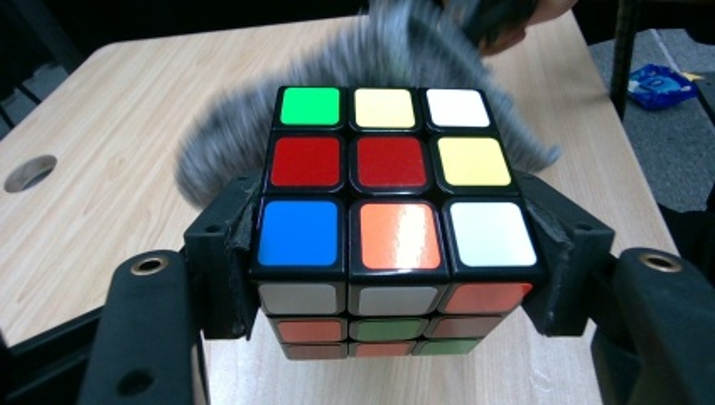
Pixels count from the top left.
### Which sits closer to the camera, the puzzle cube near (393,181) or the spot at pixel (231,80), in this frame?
puzzle cube near (393,181)

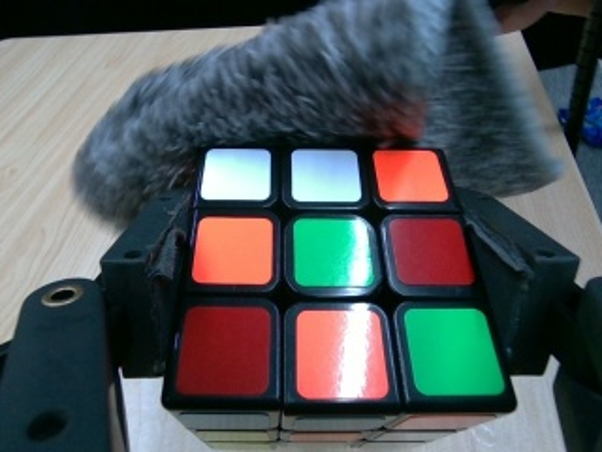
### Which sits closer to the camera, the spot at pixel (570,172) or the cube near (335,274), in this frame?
cube near (335,274)

